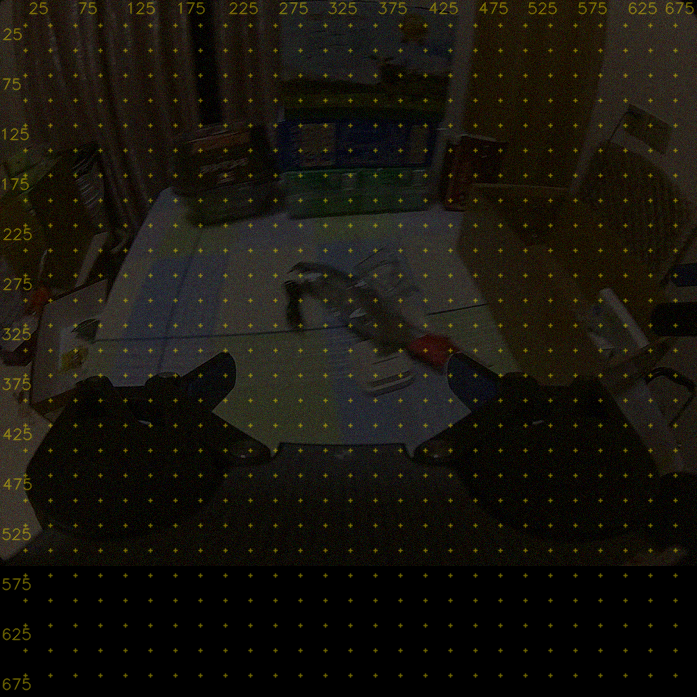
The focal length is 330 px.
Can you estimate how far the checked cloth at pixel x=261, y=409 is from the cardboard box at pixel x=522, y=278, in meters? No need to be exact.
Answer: About 0.33 m
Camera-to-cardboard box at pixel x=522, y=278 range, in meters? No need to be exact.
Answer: About 0.34 m
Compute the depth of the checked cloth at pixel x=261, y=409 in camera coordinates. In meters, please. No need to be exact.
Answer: About 0.32 m
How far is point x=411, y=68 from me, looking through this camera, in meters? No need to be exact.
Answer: About 0.42 m
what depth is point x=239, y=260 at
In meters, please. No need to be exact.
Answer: About 0.50 m
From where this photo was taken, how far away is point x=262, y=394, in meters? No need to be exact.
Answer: About 0.34 m
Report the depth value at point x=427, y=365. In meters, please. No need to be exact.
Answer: About 0.37 m
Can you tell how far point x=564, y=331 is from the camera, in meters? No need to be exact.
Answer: About 0.27 m
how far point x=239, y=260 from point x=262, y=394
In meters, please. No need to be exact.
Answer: About 0.24 m
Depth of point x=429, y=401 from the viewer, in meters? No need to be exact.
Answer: About 0.33 m
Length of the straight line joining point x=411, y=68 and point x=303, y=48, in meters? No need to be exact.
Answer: About 0.17 m
